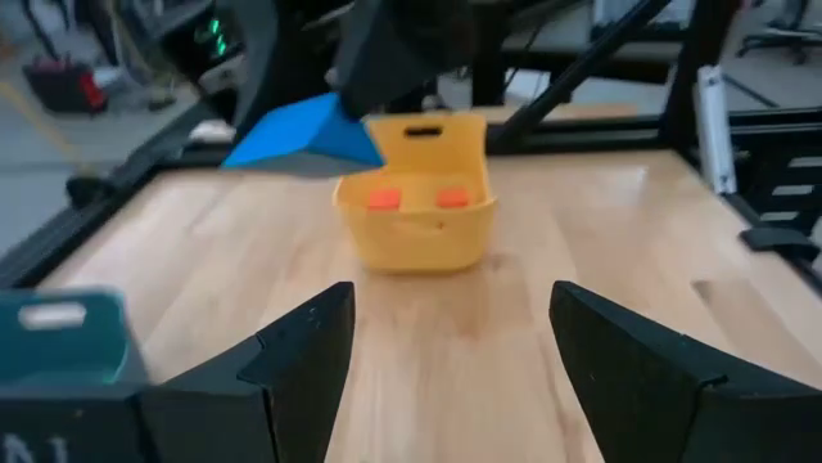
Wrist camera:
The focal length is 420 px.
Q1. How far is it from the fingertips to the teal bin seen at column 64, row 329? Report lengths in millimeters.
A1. about 323 millimeters

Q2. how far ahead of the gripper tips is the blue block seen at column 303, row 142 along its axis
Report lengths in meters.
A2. about 0.012 meters

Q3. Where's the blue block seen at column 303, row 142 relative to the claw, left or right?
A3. left

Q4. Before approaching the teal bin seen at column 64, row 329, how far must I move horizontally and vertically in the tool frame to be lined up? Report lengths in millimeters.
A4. 261 millimeters left, then 109 millimeters down

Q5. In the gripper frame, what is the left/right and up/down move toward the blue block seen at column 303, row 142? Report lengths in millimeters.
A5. 39 millimeters left, then 41 millimeters up

